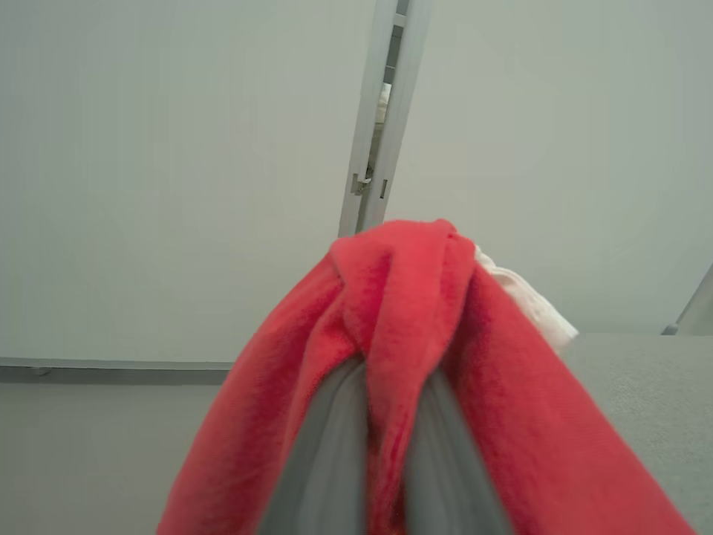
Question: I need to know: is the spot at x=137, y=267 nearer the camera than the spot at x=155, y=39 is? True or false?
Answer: false

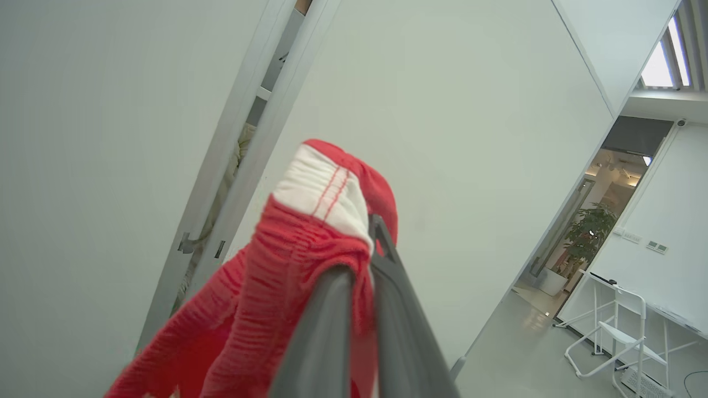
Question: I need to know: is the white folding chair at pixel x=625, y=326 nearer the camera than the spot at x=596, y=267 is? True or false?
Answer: true

